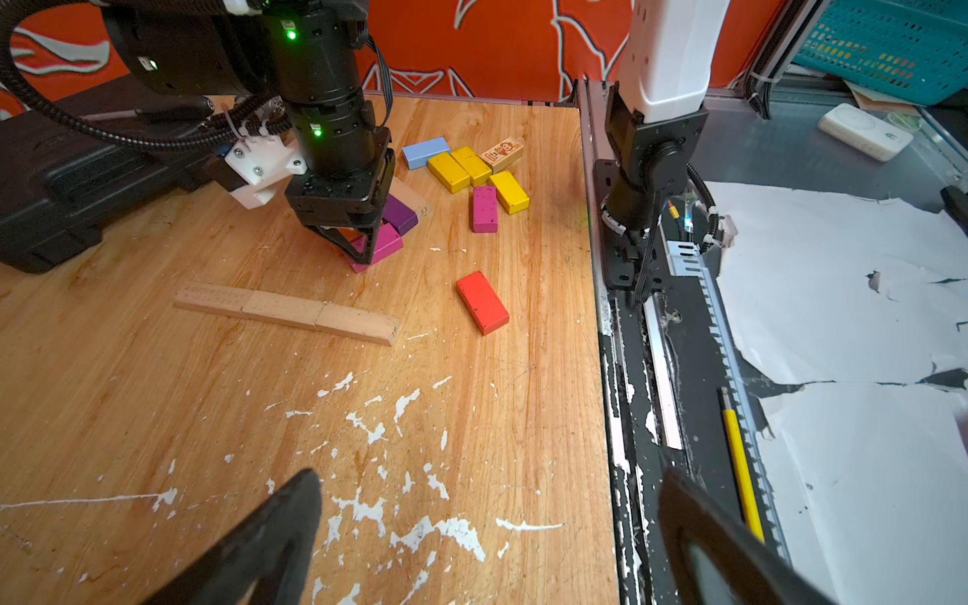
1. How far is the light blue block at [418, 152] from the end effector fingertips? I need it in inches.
~17.5 in
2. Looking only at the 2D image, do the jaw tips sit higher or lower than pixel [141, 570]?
Higher
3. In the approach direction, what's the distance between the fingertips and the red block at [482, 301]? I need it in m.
~0.241 m
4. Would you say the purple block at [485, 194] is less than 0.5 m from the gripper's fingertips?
Yes
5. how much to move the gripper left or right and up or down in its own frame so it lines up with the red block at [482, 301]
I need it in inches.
Left 0.3 in, down 3.0 in
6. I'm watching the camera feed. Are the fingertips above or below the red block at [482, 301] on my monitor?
Below
